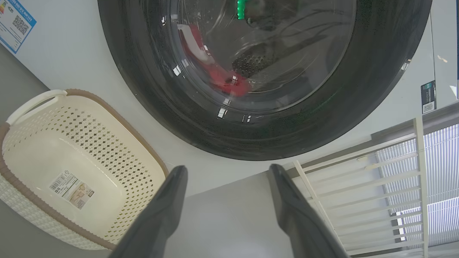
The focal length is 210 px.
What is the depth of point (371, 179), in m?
1.45
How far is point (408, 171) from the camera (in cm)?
137.0
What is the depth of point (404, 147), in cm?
130.9
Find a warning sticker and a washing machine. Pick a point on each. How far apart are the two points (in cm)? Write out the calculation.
Warning sticker: at (67, 186), depth ≈ 43.1 cm
Washing machine: at (256, 76), depth ≈ 45.5 cm
Difference in the image plane ≈ 45.9 cm
Depth difference = 45.5 - 43.1 = 2.4 cm
Distance = sqrt(difference in the image plane^2 + depth difference^2) = sqrt(45.9^2 + 2.4^2) = 46.0 cm
